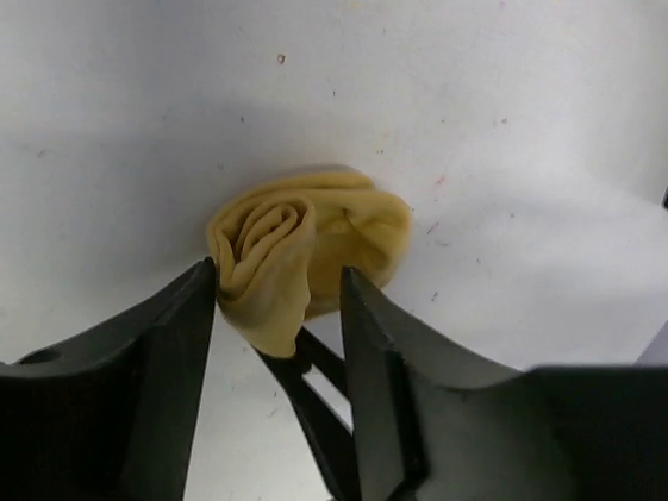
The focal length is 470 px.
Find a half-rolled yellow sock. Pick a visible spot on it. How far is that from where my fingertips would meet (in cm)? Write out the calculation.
Where the fingertips would meet: at (277, 273), depth ≈ 14.9 cm
Half-rolled yellow sock: at (282, 239), depth ≈ 15.5 cm
Ahead = object depth - fingertip depth = 15.5 - 14.9 = 0.6 cm
Right of the fingertips ≈ 0.2 cm
Down from the fingertips ≈ -1.1 cm
Straight-line distance = √(ahead² + right² + down²) = √(0.6² + 0.2² + (-1.1)²) = 1.3 cm
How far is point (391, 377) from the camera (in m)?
0.072
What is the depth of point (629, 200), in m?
0.328
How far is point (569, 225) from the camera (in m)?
0.302
